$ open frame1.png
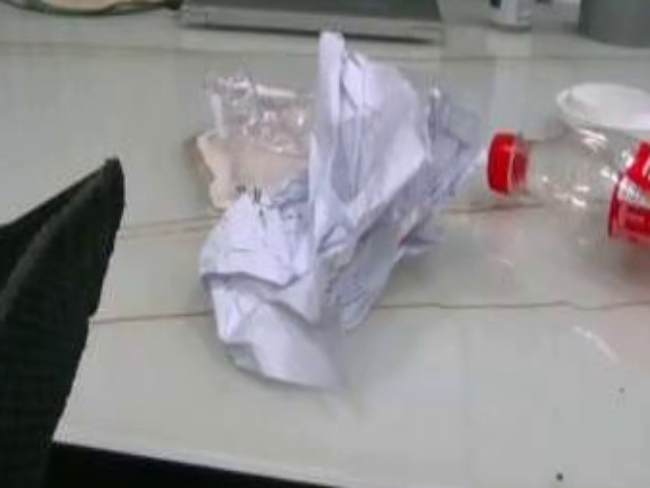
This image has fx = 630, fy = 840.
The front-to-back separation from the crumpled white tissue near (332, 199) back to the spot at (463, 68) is 295mm.
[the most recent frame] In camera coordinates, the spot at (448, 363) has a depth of 300mm.
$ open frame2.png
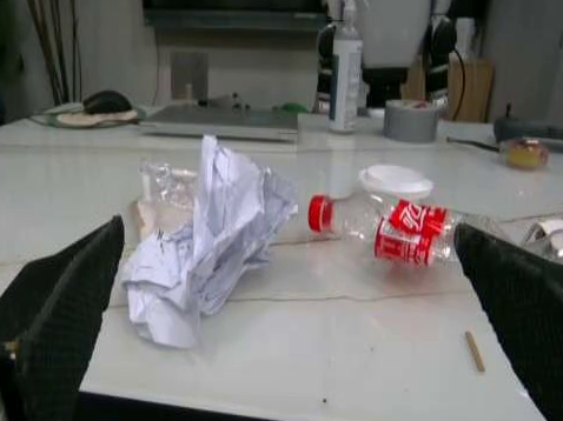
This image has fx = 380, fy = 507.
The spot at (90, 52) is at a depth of 2555mm.
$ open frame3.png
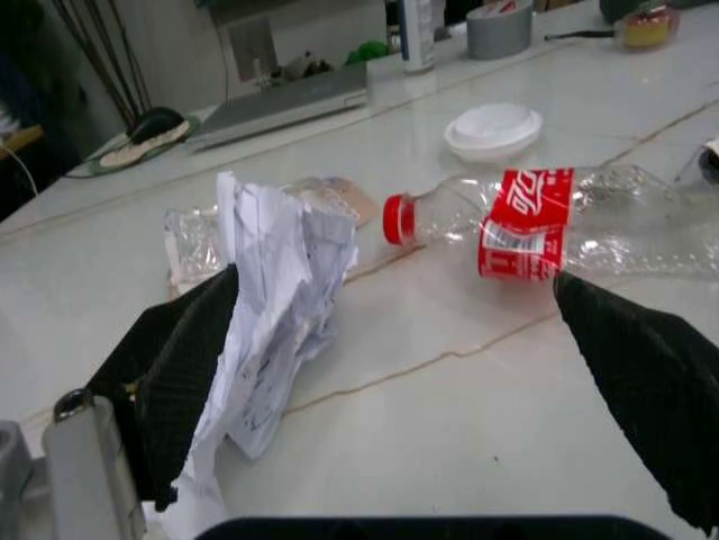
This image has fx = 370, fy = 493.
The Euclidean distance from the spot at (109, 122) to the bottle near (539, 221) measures 3071mm.
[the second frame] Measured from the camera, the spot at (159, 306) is 281mm away.
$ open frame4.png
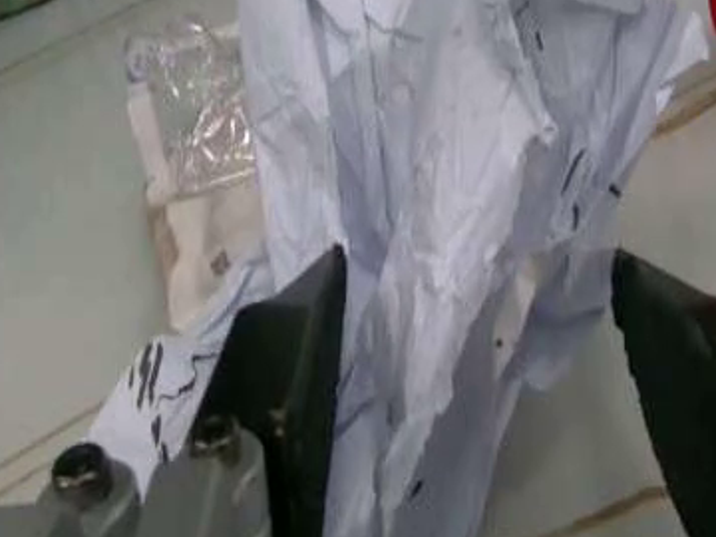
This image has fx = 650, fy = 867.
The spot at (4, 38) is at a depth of 576mm.
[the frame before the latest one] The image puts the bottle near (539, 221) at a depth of 238mm.
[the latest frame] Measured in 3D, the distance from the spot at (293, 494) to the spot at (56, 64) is 439mm.
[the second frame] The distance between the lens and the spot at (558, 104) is 1437mm.
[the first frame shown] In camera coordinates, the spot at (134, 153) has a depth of 459mm.
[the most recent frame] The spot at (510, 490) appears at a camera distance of 136mm.
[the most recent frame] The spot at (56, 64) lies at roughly 462mm from the camera.
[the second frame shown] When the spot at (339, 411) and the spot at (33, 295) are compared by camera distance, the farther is the spot at (339, 411).
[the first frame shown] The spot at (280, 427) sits 272mm from the camera.
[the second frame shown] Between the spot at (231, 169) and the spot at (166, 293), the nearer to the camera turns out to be the spot at (166, 293).
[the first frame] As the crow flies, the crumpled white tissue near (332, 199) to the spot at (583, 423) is 149mm.
